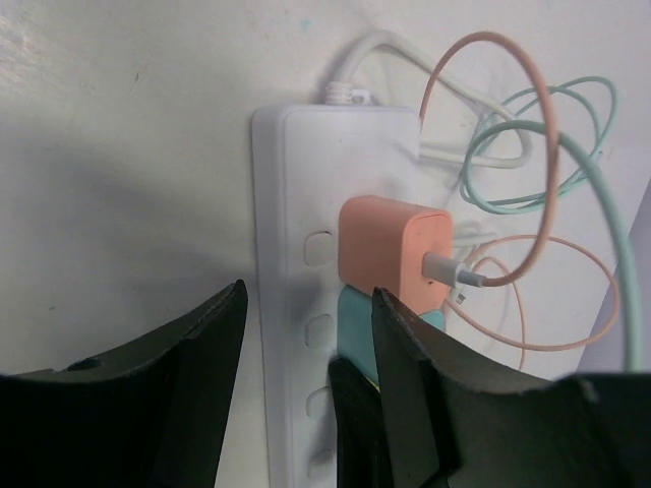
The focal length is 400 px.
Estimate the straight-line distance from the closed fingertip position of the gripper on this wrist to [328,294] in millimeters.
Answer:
38

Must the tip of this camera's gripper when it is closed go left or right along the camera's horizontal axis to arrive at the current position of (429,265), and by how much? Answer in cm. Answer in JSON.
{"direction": "right", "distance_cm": 4.7}

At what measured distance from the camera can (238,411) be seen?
21.2 centimetres

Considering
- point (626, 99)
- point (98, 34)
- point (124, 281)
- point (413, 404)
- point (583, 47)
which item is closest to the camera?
point (413, 404)

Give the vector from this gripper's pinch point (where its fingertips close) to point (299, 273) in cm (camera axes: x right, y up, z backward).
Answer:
(-0.5, 0.6, -2.6)

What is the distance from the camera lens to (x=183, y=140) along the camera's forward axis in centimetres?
15.9

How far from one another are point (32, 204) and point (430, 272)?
0.144 m

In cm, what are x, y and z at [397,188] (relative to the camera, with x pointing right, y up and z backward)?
(3.6, 2.8, -19.5)

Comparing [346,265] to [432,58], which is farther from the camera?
[432,58]

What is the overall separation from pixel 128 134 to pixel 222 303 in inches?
3.02

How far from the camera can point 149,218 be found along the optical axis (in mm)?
158

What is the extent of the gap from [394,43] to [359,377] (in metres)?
0.179

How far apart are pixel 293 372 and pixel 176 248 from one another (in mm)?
80

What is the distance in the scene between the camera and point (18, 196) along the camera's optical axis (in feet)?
0.426

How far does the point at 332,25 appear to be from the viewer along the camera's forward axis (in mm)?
191

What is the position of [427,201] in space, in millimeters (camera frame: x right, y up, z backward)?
(72, 31, -276)

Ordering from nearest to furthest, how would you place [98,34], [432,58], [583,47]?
[98,34] → [432,58] → [583,47]

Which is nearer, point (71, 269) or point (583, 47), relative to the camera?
point (71, 269)

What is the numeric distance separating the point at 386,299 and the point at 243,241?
86 millimetres

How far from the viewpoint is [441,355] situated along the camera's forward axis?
0.084m

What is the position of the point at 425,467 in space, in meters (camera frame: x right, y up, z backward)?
(0.019, -0.042, -0.075)

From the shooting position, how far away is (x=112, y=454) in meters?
0.061

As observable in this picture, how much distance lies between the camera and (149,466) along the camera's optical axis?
0.238 feet

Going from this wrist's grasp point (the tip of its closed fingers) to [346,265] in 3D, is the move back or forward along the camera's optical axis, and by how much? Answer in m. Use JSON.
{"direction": "forward", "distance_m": 0.030}

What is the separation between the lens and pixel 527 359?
1.602 feet

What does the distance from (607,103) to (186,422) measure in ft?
1.817

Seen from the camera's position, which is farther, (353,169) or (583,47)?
(583,47)
